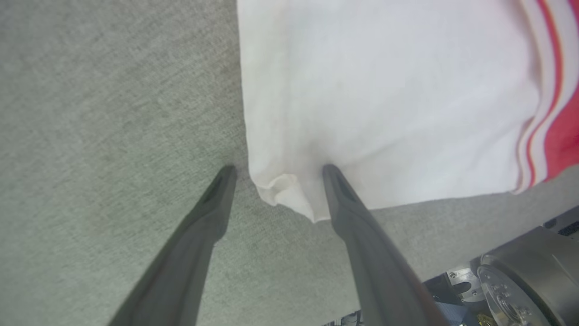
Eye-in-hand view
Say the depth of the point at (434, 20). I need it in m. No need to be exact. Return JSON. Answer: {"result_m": 0.08}
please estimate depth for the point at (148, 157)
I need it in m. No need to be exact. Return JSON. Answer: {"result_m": 0.10}
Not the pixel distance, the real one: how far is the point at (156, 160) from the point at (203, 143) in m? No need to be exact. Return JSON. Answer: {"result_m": 0.02}
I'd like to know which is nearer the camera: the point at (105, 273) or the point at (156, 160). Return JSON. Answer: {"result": "point at (156, 160)"}
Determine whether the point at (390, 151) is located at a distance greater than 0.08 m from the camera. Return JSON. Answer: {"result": true}
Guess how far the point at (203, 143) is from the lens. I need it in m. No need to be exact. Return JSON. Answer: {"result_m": 0.10}
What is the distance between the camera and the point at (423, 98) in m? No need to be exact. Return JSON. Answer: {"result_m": 0.09}
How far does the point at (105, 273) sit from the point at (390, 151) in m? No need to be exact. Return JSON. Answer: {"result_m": 0.17}
